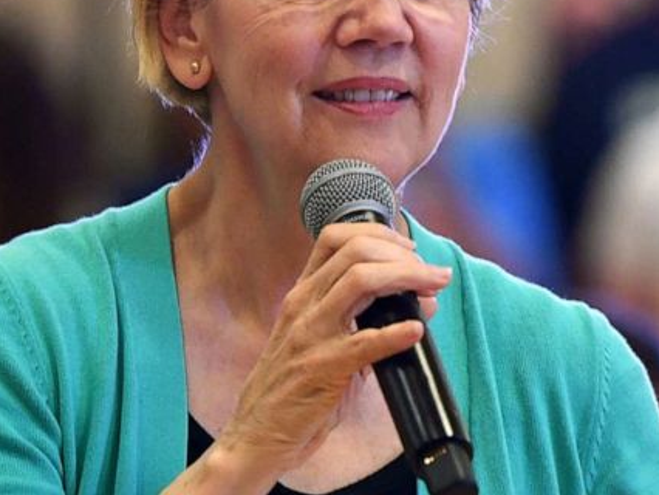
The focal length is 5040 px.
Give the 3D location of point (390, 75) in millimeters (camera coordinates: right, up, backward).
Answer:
(47, 132, -3864)

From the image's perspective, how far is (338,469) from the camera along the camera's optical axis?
13.1 feet

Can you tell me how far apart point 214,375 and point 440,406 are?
2.25 ft

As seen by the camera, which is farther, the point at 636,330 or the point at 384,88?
the point at 636,330

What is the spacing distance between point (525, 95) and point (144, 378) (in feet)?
39.9

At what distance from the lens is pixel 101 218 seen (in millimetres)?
4158

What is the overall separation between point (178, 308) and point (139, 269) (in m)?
0.04

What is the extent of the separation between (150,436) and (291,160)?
24 cm

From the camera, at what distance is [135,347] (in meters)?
3.94

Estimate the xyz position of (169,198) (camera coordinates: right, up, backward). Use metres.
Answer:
(-0.13, 0.04, -4.24)

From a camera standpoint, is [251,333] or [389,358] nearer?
[389,358]

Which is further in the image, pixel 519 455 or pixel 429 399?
pixel 519 455

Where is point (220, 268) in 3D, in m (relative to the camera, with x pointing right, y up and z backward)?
(-0.09, -0.02, -4.15)

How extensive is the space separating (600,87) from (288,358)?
399 inches

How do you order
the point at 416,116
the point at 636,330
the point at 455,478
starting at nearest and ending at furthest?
the point at 455,478 < the point at 416,116 < the point at 636,330

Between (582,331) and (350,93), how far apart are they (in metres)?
0.41

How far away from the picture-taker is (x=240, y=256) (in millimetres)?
4137

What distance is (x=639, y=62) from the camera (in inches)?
530

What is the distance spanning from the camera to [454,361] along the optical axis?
408 cm

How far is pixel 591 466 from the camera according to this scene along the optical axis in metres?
4.09

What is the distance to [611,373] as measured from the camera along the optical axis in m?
4.16

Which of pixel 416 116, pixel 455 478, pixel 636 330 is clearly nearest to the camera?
pixel 455 478

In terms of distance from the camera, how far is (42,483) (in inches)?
147
